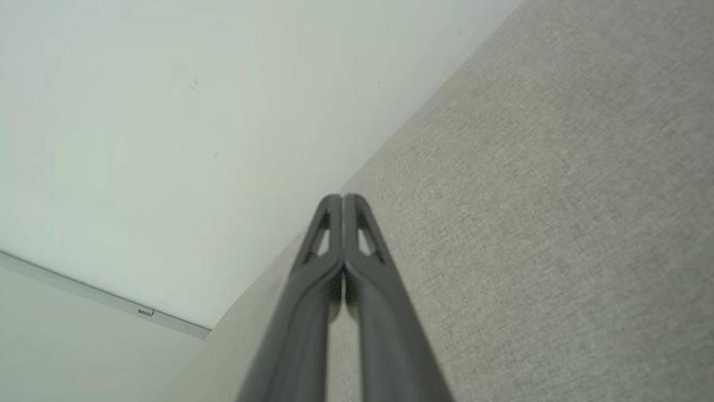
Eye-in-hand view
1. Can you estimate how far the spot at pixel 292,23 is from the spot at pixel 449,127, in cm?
I'd say 32.6 cm.
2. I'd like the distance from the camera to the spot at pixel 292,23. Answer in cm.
54.9 cm or so.
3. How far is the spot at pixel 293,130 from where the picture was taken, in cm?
Around 66.0 cm.
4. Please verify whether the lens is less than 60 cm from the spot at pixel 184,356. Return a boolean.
false
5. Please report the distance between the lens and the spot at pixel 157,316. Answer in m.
That's 1.015 m.
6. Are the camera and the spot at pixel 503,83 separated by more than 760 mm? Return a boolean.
false
